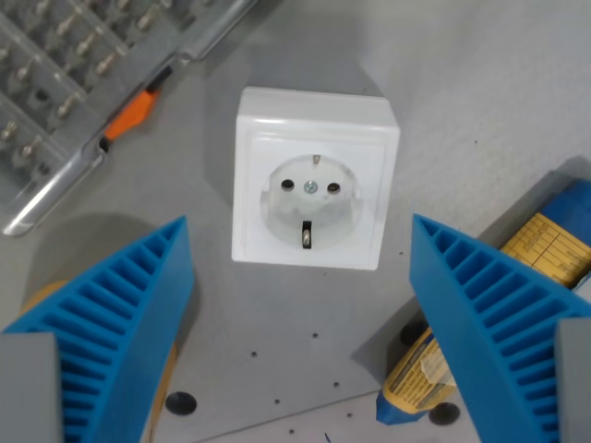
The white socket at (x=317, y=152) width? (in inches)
2.4 in
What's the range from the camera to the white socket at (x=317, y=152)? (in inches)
8.1 in
